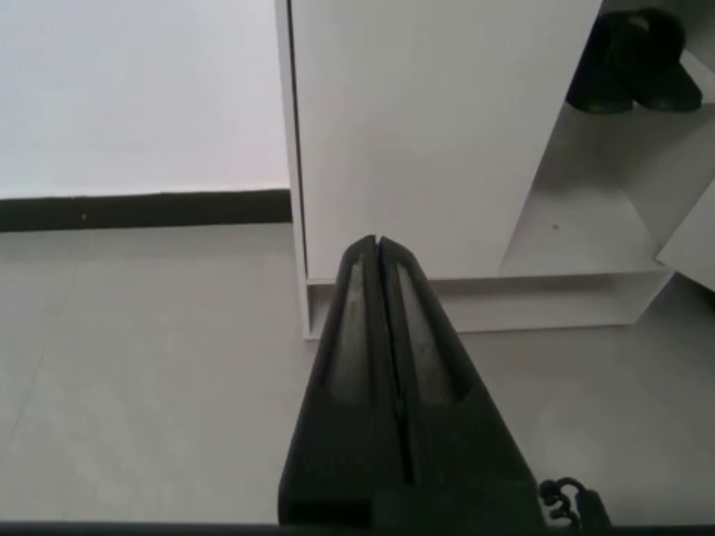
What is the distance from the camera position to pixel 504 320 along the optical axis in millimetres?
723

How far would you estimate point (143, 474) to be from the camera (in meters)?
0.556

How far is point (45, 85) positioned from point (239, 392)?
0.487 m

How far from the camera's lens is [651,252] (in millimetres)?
633

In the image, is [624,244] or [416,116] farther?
[624,244]

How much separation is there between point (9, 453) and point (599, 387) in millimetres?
767

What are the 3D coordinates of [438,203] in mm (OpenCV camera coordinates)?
(84, -68, 512)

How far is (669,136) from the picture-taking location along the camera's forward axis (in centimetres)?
60.3

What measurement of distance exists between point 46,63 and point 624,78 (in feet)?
2.266

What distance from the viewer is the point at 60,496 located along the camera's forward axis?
0.533m

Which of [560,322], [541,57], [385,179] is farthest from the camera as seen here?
[560,322]

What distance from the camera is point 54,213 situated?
0.757 metres

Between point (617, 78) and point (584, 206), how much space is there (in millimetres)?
214

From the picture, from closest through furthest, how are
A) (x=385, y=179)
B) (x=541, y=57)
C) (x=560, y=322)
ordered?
(x=541, y=57)
(x=385, y=179)
(x=560, y=322)

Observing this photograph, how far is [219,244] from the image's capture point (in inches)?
30.75

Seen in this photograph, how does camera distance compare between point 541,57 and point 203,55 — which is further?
point 203,55

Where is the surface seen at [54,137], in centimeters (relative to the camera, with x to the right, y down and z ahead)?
(-44.0, -18.9, 68.0)

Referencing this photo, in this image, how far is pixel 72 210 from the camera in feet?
2.484

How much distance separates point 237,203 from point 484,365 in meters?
0.458

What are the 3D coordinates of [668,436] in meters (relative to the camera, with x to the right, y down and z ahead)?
(0.403, 0.220, 0.635)

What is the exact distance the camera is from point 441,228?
1.772ft

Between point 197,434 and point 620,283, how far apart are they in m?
0.637

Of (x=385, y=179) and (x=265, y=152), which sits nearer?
(x=385, y=179)
